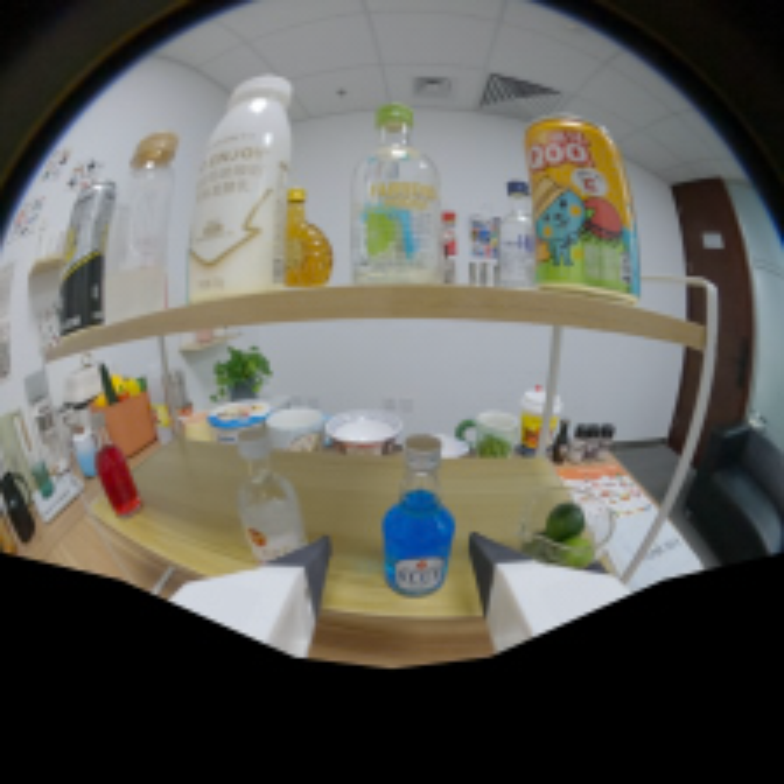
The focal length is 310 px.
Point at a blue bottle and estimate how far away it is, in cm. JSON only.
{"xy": [418, 540], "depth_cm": 14.3}
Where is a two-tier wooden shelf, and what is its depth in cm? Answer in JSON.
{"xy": [404, 313], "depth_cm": 9.3}
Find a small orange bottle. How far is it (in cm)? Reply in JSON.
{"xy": [306, 243], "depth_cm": 21.0}
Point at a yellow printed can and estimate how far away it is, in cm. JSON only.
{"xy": [579, 204], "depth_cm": 8.7}
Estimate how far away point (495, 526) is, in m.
0.215
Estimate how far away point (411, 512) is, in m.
0.149
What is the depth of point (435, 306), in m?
0.091
